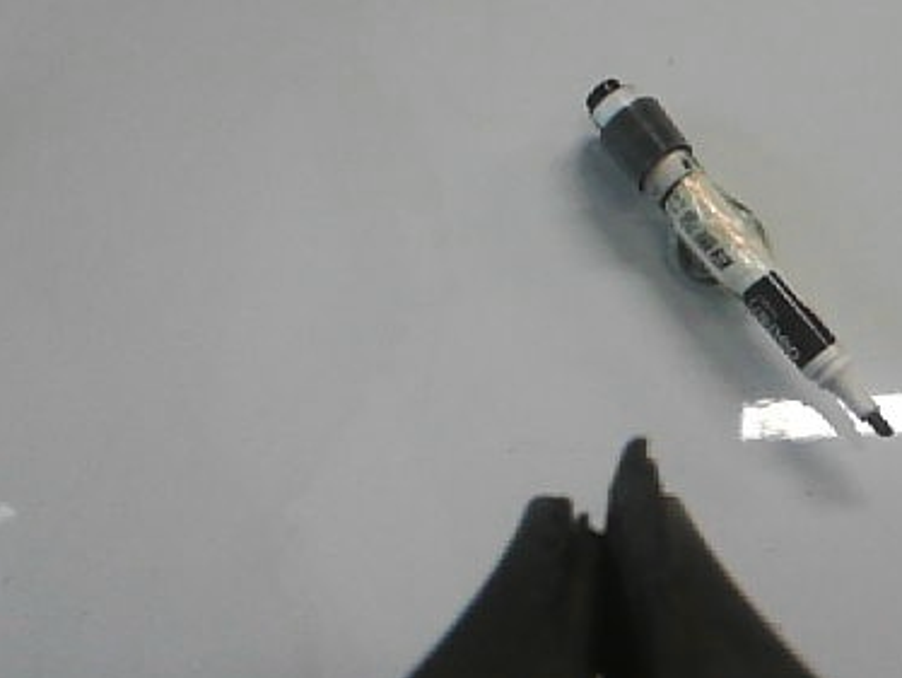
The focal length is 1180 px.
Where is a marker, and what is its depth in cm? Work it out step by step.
Pixel: (642, 141)
Edge pixels: (599, 85), (880, 434)
Size in pixels = √((880 − 599)² + (434 − 85)²) = 448 px
Actual size ≈ 13.8 cm
Distance from the camera = focal length × actual size ÷ size in pixels = 1180 × 13.8 ÷ 448 = 36.3 cm
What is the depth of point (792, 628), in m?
0.358
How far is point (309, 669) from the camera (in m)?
0.362
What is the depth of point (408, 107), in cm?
39.6
